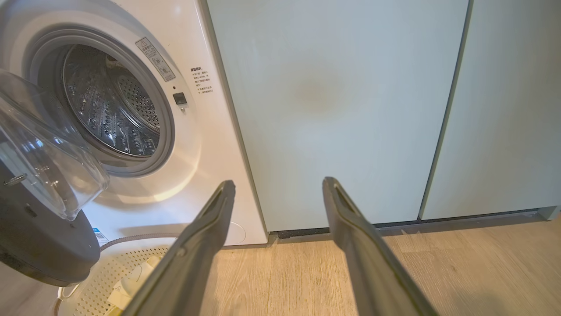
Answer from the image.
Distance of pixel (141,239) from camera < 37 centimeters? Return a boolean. False
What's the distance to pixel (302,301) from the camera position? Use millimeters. Around 521 millimeters
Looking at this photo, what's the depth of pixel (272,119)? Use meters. Around 0.432 meters
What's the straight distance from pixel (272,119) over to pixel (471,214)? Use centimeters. Around 58.7 centimeters
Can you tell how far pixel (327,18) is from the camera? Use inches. Around 13.4 inches
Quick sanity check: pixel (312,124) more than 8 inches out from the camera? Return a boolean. True
